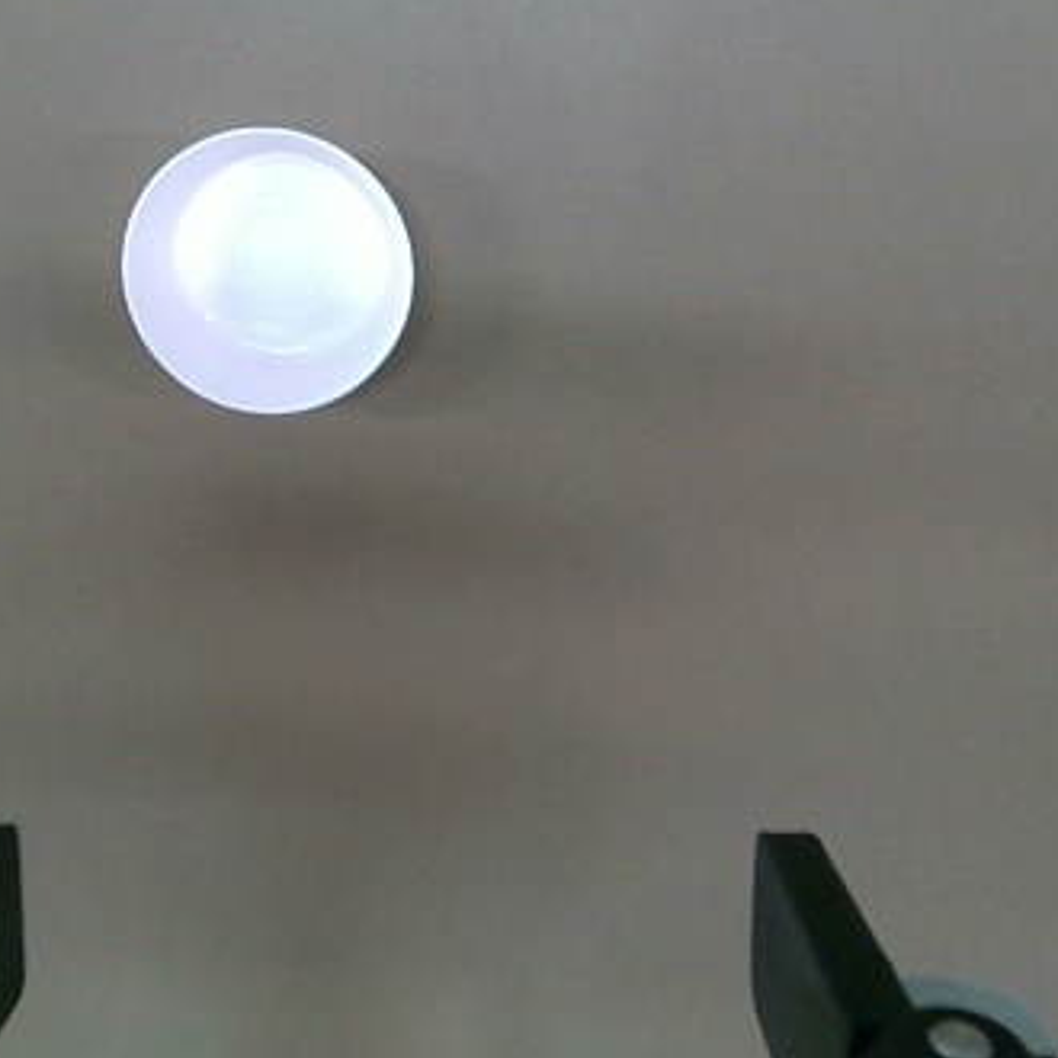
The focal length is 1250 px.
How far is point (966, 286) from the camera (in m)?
0.56
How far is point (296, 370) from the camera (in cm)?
55.7
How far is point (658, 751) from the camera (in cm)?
62.2
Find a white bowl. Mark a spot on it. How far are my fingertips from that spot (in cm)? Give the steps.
Where the fingertips would meet: at (393, 855), depth ≈ 16.4 cm
White bowl: at (264, 251), depth ≈ 55.5 cm
Forward = object depth - fingertip depth = 55.5 - 16.4 = 39.1 cm
Right of the fingertips ≈ -8.2 cm
Down from the fingertips ≈ -12.2 cm
Straight-line distance = sqrt(forward^2 + right^2 + down^2) = sqrt(39.1^2 + (-8.2)^2 + (-12.2)^2) = 41.8 cm
